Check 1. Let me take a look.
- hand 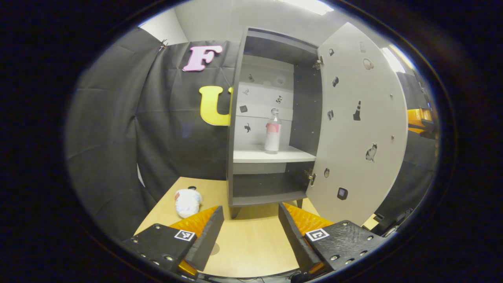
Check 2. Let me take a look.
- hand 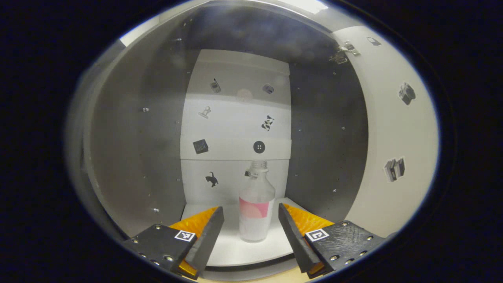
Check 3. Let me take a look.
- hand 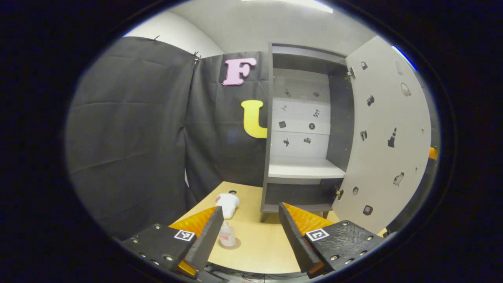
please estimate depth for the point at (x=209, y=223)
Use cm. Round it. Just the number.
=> 10
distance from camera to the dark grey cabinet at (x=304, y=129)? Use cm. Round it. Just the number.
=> 71
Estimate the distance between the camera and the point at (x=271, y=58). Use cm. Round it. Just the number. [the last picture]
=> 39
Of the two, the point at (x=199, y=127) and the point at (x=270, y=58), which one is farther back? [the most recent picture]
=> point at (x=199, y=127)
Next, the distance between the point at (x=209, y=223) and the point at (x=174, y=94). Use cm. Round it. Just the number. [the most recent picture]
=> 114
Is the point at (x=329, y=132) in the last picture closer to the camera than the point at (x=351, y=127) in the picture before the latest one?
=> no
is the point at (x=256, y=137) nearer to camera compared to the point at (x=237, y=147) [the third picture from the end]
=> no
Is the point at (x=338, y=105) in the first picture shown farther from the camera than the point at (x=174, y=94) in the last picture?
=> no
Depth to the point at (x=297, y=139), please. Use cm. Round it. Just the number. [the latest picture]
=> 74
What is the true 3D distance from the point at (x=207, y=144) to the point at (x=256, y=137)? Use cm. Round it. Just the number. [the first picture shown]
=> 36
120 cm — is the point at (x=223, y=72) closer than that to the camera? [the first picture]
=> yes
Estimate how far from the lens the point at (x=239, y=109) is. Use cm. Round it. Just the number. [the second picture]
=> 39
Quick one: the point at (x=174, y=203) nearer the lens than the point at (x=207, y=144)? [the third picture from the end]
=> yes
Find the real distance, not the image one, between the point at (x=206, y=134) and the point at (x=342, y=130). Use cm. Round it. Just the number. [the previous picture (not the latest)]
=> 37
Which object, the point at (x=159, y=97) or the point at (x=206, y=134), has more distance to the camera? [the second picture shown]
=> point at (x=206, y=134)
